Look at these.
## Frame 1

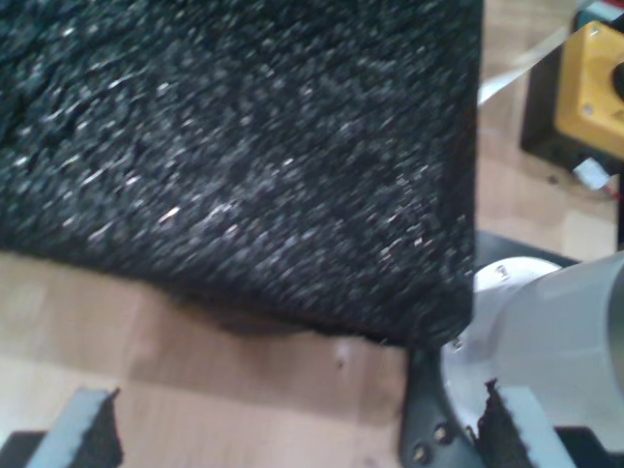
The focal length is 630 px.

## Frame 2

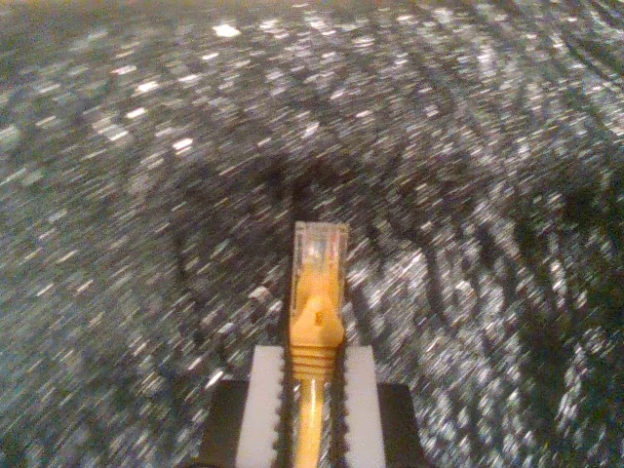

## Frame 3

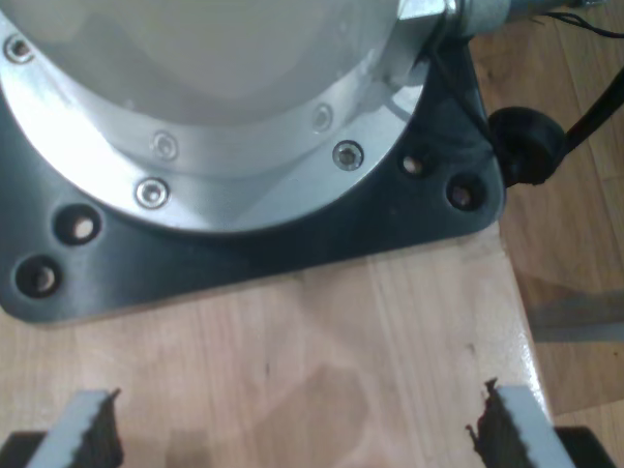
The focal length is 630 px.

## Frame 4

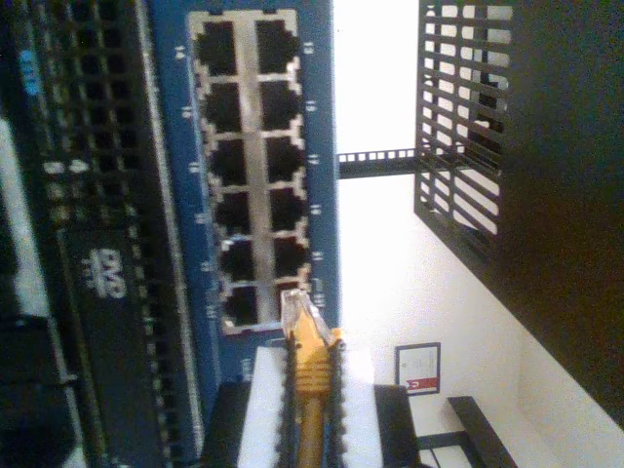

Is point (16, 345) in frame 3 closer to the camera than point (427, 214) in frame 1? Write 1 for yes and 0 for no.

1

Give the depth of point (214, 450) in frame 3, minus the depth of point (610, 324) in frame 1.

-9.0cm.

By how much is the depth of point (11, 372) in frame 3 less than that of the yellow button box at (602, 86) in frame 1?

20.6cm.

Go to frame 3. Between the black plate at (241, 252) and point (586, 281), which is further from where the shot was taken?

Point (586, 281).

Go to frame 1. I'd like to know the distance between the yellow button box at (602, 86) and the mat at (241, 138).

24.4cm.

